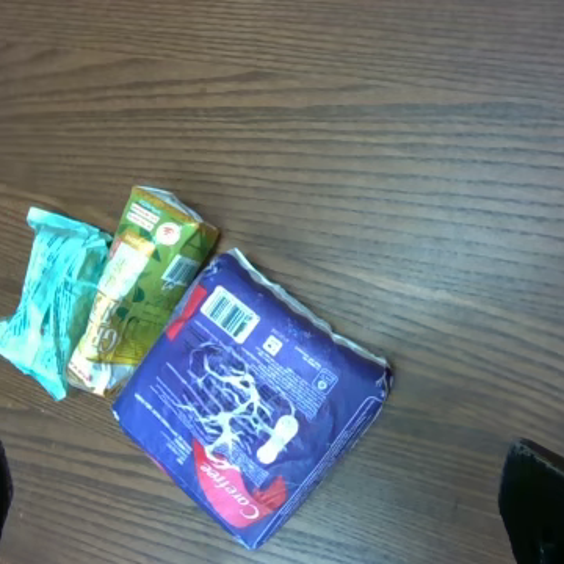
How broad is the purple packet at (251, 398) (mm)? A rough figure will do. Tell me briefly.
Just about 122 mm.
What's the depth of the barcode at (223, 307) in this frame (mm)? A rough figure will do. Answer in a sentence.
The depth is 293 mm.
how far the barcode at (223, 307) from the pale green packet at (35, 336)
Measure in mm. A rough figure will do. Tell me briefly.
Around 152 mm.
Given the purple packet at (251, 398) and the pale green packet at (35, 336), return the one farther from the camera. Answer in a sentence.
The farther one is the pale green packet.
